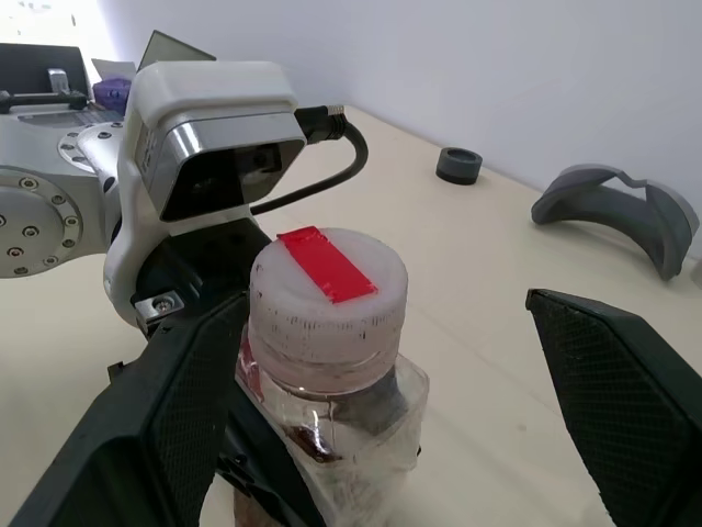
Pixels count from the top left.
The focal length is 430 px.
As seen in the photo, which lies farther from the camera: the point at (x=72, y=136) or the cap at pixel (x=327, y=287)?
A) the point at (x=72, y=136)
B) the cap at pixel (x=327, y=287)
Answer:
A
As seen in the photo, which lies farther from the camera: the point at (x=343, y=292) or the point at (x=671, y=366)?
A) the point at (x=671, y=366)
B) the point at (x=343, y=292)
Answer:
B
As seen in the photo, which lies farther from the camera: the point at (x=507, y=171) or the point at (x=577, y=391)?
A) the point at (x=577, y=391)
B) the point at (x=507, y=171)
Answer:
B
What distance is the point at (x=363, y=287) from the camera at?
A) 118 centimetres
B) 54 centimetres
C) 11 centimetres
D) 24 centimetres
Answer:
C
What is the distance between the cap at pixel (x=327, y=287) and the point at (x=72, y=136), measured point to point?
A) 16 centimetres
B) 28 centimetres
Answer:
A
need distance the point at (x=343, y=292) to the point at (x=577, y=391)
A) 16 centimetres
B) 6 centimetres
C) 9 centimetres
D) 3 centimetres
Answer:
B
